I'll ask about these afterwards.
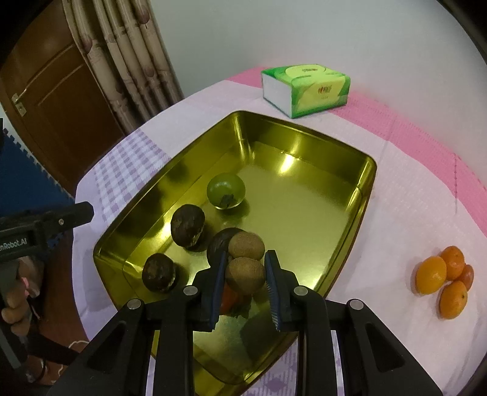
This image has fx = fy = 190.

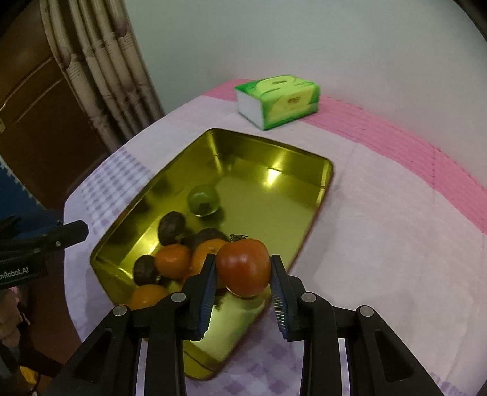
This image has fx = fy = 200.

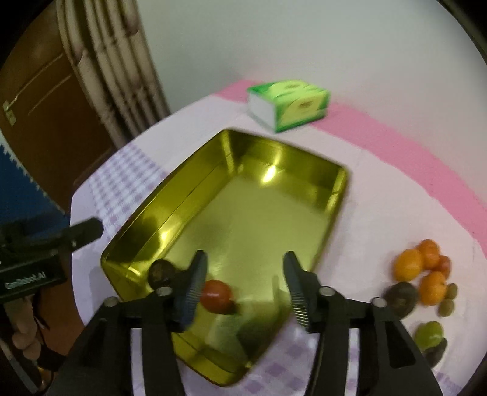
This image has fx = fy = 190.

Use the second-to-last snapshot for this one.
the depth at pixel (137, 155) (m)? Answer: I'd estimate 0.343 m.
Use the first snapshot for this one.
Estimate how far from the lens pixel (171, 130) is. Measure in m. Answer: I'd estimate 0.299 m.
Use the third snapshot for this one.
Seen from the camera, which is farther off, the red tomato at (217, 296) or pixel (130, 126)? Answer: The farther one is pixel (130, 126).
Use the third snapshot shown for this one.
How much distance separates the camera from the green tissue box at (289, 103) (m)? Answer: 0.269 m.
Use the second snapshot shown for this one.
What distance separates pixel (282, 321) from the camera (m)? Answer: It's roughly 0.069 m from the lens.
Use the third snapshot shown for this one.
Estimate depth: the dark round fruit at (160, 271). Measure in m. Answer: Its depth is about 0.162 m.
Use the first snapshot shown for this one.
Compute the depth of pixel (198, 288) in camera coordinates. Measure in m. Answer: It's roughly 0.078 m from the lens.
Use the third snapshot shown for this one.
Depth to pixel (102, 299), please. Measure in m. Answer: Depth: 0.164 m.
